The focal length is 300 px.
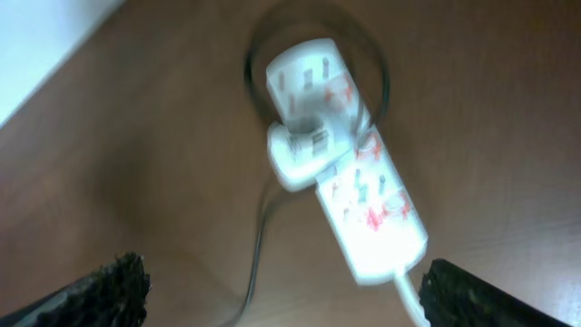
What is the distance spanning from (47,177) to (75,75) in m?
0.17

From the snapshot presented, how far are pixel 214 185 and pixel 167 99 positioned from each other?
118 millimetres

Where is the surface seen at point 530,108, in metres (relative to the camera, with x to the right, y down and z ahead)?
(0.184, -0.041, 0.222)

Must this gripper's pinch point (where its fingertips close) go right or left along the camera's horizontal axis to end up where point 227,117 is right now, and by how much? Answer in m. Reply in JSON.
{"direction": "left", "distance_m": 0.065}

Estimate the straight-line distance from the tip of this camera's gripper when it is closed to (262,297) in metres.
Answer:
0.26

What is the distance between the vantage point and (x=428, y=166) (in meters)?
0.25

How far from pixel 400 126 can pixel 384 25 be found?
89 millimetres

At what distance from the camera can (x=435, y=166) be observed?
0.25 metres

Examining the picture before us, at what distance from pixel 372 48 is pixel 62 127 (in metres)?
0.44

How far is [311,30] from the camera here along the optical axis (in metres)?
0.28

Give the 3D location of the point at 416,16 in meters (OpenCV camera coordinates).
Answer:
(0.108, -0.122, 0.245)

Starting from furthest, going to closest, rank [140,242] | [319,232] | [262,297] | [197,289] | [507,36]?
1. [140,242]
2. [197,289]
3. [262,297]
4. [319,232]
5. [507,36]

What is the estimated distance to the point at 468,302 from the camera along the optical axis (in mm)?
73

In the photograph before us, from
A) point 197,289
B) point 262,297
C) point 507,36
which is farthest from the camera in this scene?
point 197,289

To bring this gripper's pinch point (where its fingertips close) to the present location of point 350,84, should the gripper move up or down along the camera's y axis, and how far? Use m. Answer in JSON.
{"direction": "up", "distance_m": 0.102}

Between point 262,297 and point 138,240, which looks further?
point 138,240

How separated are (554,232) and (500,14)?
0.17 meters

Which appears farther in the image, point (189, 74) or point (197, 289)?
point (197, 289)

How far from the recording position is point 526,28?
0.22 meters

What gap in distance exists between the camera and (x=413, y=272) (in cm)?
26.3

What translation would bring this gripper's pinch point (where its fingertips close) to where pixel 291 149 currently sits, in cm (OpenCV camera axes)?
(0.3, -4.5, 13.8)

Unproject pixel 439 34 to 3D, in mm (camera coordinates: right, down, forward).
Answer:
(125, -105, 240)

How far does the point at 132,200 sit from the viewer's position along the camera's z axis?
0.38 meters

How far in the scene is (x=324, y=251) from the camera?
0.959 feet

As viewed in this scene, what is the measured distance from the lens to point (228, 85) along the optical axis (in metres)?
0.32

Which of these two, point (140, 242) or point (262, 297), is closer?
point (262, 297)

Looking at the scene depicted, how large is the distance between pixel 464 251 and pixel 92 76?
475 mm
